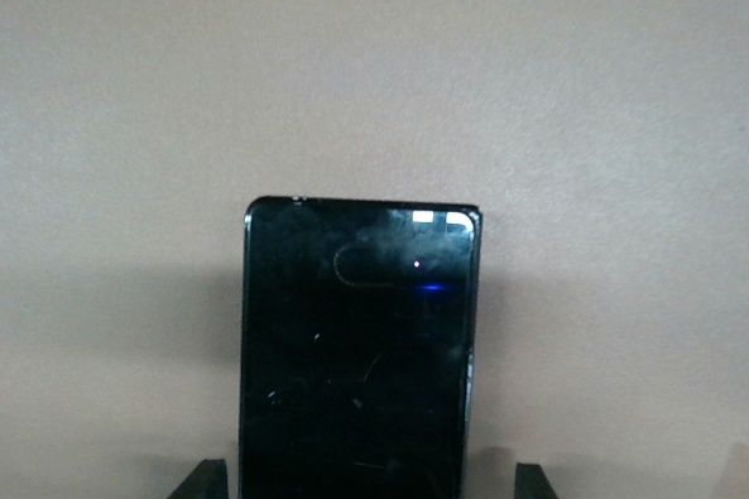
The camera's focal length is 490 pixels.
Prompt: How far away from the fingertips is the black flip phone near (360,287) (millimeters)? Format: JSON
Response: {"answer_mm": 70}

